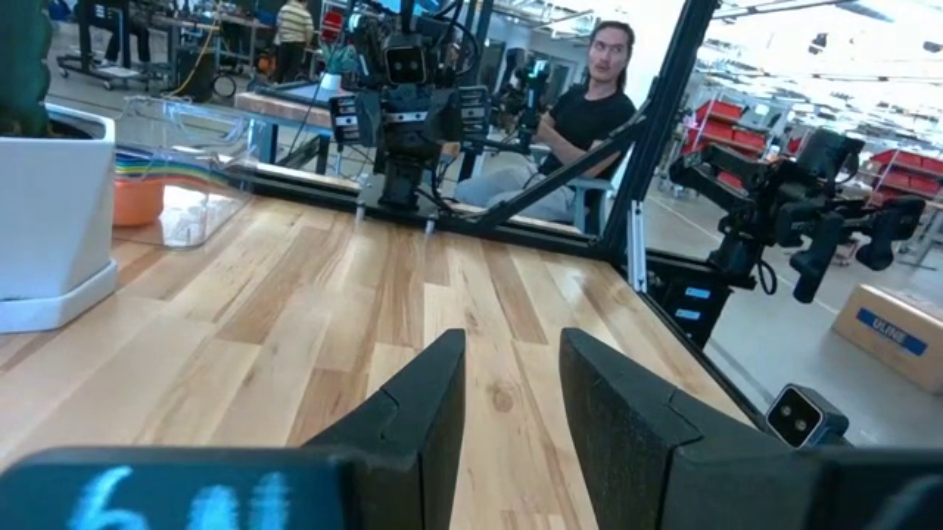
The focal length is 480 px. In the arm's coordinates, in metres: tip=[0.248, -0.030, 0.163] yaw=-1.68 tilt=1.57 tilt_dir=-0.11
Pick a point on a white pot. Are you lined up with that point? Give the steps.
White pot: pixel (56, 265)
Spot straight below the gripper: below the image
Offset right in the image ≈ -0.284 m
Offset up in the image ≈ 0.216 m
Image right, in the arm's axes = (cos(yaw), sin(yaw)) = (cos(-1.68), sin(-1.68)) = (-0.109, -0.994)
Image up, in the arm's axes = (-sin(yaw), cos(yaw)) = (0.994, -0.109)
Move = offset right × image right + offset up × image up = -0.284 × (-0.109, -0.994) + 0.216 × (0.994, -0.109) = (0.246, 0.259) m
New position = tip + move = (0.248, -0.030) + (0.246, 0.259) = (0.494, 0.229) m
Distance to move = √(0.246² + 0.259²) = 0.357 m
Lined up (within 0.02 m)? 0.357 ≥ 0.02, so no
